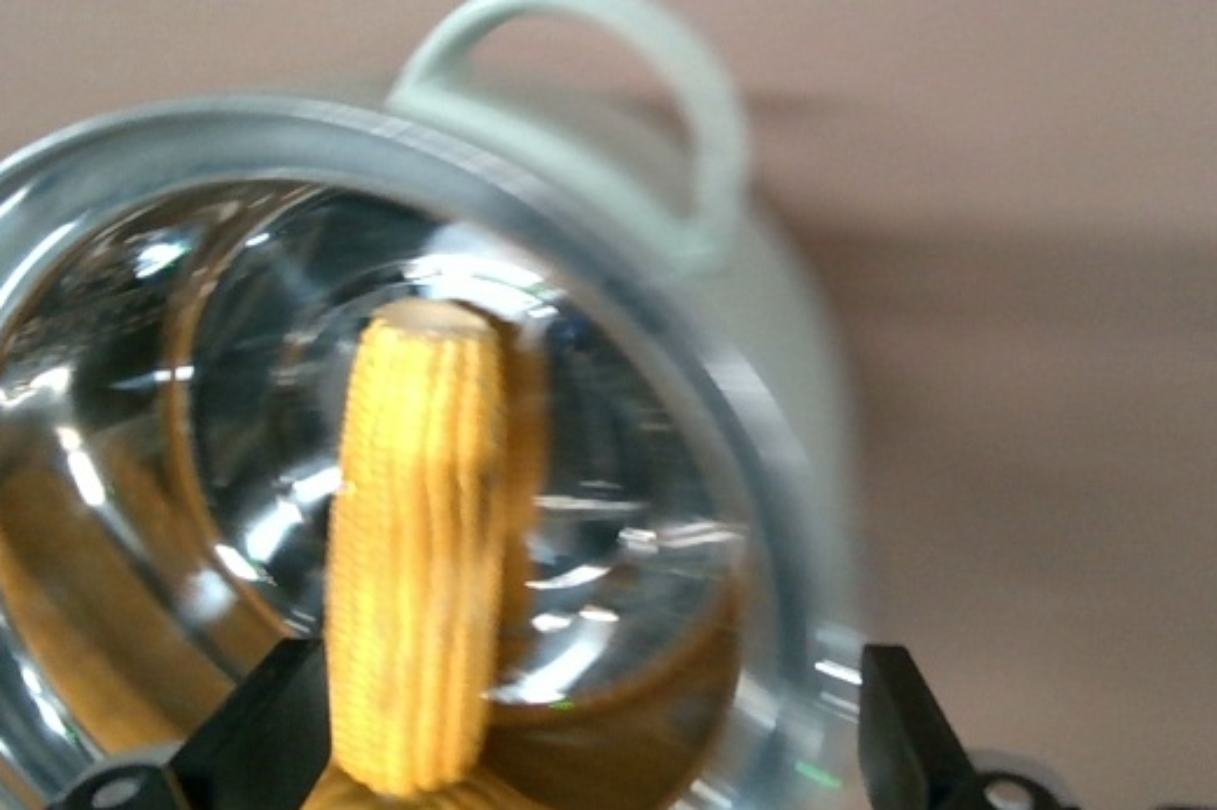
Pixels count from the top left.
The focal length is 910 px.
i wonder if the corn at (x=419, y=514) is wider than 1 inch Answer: yes
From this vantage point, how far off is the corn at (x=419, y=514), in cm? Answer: approximately 23.3 centimeters
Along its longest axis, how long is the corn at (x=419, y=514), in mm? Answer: approximately 133 millimeters
